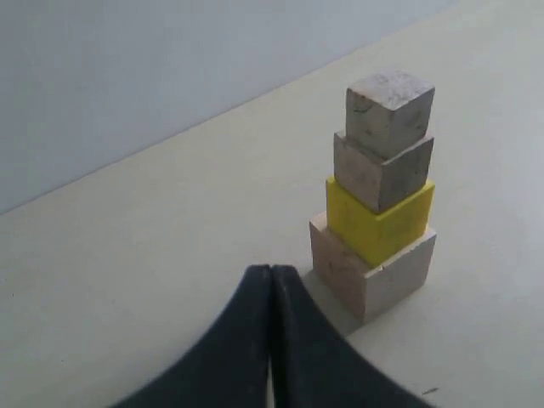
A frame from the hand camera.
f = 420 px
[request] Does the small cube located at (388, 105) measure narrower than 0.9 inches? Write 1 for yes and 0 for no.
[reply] 0
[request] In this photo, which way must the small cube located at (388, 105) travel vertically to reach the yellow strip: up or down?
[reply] Down
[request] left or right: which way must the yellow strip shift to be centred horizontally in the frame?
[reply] Left
